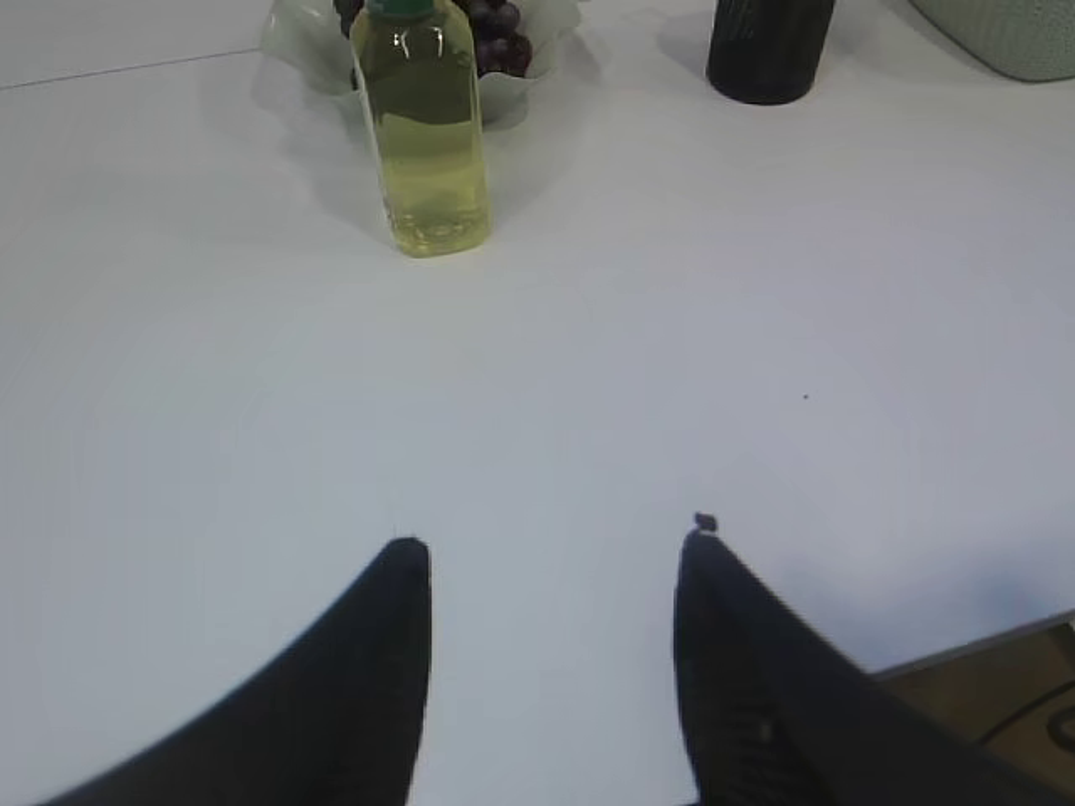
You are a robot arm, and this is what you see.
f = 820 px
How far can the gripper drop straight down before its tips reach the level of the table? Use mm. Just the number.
236
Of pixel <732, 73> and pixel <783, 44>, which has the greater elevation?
pixel <783, 44>
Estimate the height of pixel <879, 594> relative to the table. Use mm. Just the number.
0
